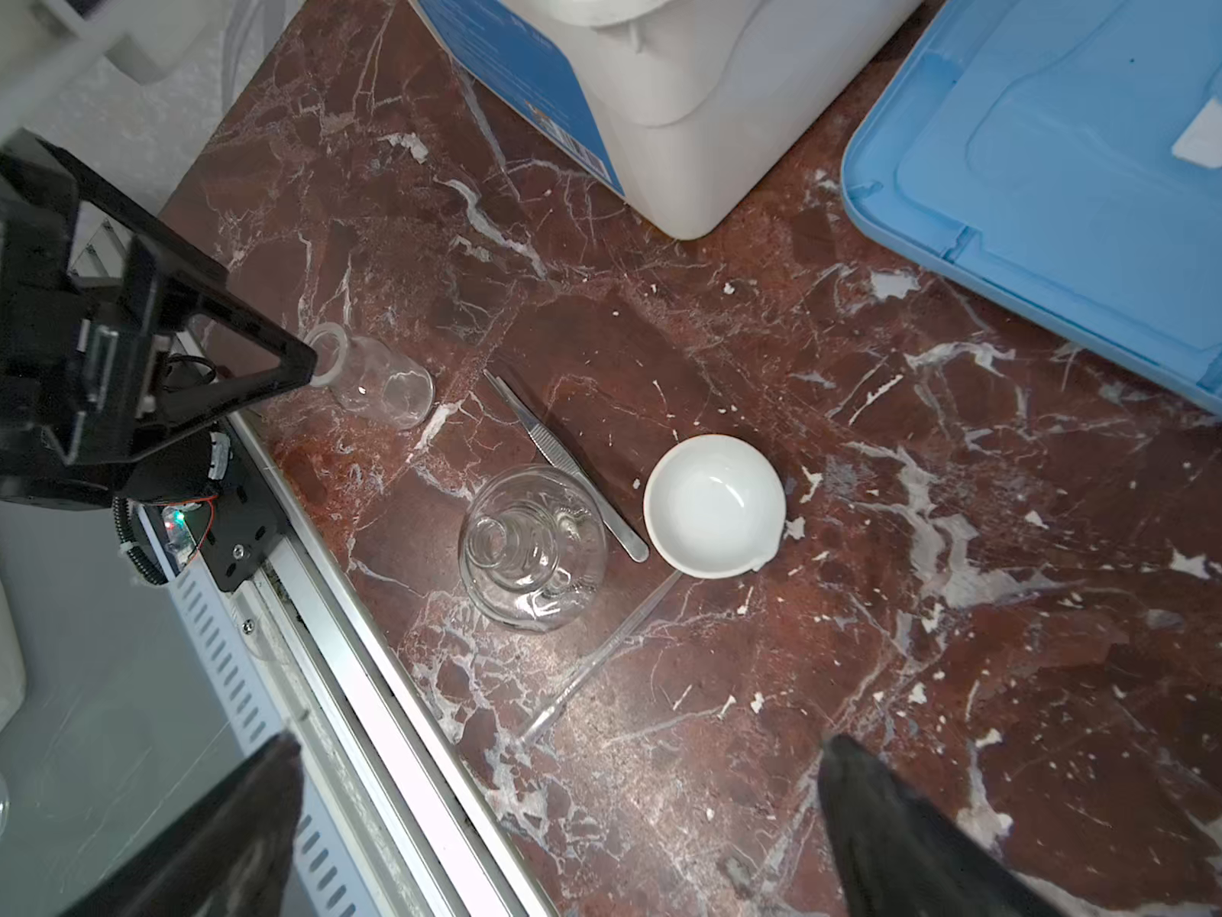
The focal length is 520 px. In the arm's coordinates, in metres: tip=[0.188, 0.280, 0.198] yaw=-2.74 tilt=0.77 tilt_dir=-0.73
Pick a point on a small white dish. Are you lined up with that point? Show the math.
Small white dish: pixel (712, 491)
Spot straight below the gripper: (687, 642)
Offset right in the image: about 0.019 m
Offset up in the image: about 0.070 m
Image right, in the arm's axes = (cos(yaw), sin(yaw)) = (cos(-2.74), sin(-2.74)) = (-0.920, -0.391)
Image up, in the arm's axes = (-sin(yaw), cos(yaw)) = (0.391, -0.920)
Move = offset right * image right + offset up * image up = 0.019 * (-0.920, -0.391) + 0.070 * (0.391, -0.920) = (0.010, -0.072) m
New position = tip + move = (0.188, 0.280) + (0.010, -0.072) = (0.198, 0.208) m
Distance to move = sqrt(0.010^2 + (-0.072)^2) = 0.073 m
Lined up (within 0.02 m)? 0.073 >= 0.02, so no
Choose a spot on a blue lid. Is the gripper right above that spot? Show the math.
Blue lid: pixel (1074, 160)
Spot straight below the gripper: (687, 642)
Offset right in the image: about 0.186 m
Offset up in the image: about 0.205 m
Image right, in the arm's axes = (cos(yaw), sin(yaw)) = (cos(-2.74), sin(-2.74)) = (-0.920, -0.391)
Image up, in the arm's axes = (-sin(yaw), cos(yaw)) = (0.391, -0.920)
Move = offset right * image right + offset up * image up = 0.186 * (-0.920, -0.391) + 0.205 * (0.391, -0.920) = (-0.091, -0.261) m
New position = tip + move = (0.188, 0.280) + (-0.091, -0.261) = (0.097, 0.019) m
Distance to move = sqrt((-0.091)^2 + (-0.261)^2) = 0.276 m
Lined up (within 0.02 m)? 0.276 >= 0.02, so no
